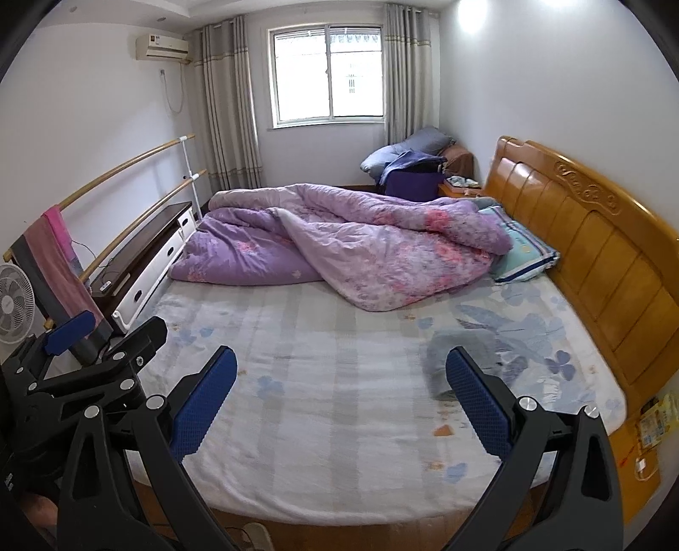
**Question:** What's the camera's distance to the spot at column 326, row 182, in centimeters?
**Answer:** 320.3 cm

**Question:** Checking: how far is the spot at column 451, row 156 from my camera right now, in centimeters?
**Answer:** 213.2 cm

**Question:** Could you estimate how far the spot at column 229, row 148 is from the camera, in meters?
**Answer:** 2.829 m

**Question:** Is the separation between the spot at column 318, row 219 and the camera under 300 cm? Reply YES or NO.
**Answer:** YES

